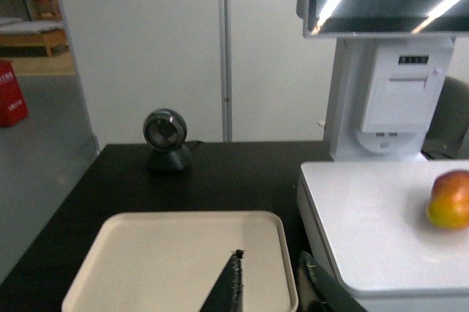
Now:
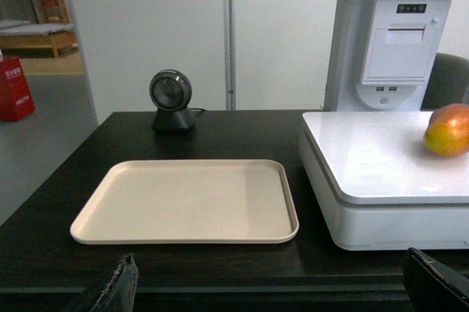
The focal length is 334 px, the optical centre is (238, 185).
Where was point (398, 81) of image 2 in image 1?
[399, 129]
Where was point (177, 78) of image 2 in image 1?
[171, 119]
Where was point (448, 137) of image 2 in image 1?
[452, 214]
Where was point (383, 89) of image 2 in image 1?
[383, 134]
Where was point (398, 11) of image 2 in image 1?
[400, 62]
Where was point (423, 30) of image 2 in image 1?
[425, 81]
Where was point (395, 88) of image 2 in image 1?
[395, 134]
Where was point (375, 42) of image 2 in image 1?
[376, 92]
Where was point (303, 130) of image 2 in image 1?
[301, 185]
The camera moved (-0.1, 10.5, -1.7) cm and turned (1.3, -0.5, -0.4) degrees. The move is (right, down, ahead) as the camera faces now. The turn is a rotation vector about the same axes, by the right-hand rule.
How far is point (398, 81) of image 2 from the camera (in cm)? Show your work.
Same point in image 1: (399, 129)
Lens distortion: small
With the camera's turn undone = (399, 129) rotated by (-1.3, 0.5, 0.4) degrees = (402, 138)
Parallax in y = 138 - 81 = 57 px
Pixels from centre = 138 - 185 = -47 px
Depth = (focal length * move down - pixels from centre * move ahead) / parallax = (334 * 10.5 - (-47) * (-1.7)) / 57 = (3507 - 79.9) / 57 = 3427.1 / 57 = 60.1 cm
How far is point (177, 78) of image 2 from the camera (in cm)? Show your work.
Same point in image 1: (171, 119)
Lens distortion: small
With the camera's turn undone = (171, 119) rotated by (-1.3, 0.5, 0.4) degrees = (175, 126)
Parallax in y = 126 - 78 = 48 px
Pixels from centre = 126 - 185 = -59 px
Depth = (focal length * move down - pixels from centre * move ahead) / parallax = (334 * 10.5 - (-59) * (-1.7)) / 48 = (3507 - 100.3) / 48 = 3406.7 / 48 = 71.0 cm
